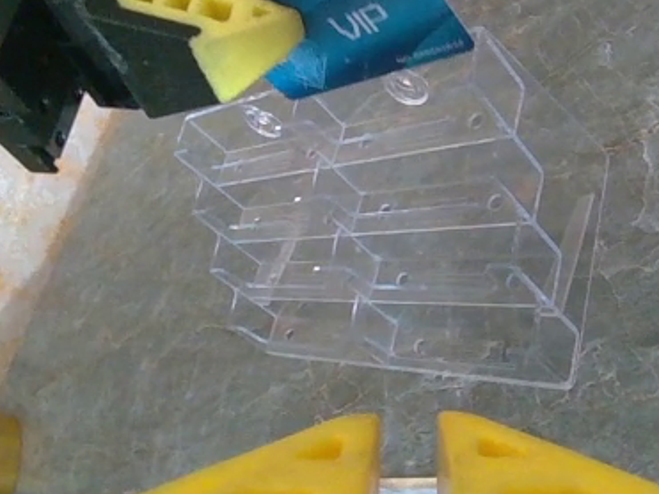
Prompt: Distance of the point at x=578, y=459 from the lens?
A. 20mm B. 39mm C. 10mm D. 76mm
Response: D.

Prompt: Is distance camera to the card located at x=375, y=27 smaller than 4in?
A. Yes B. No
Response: B.

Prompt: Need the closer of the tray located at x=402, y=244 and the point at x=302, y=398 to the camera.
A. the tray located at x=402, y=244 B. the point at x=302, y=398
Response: A.

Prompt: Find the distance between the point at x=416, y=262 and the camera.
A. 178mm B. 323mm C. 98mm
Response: B.

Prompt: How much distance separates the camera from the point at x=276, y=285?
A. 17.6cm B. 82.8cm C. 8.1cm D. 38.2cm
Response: D.

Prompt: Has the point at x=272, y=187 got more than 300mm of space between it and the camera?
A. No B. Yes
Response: B.

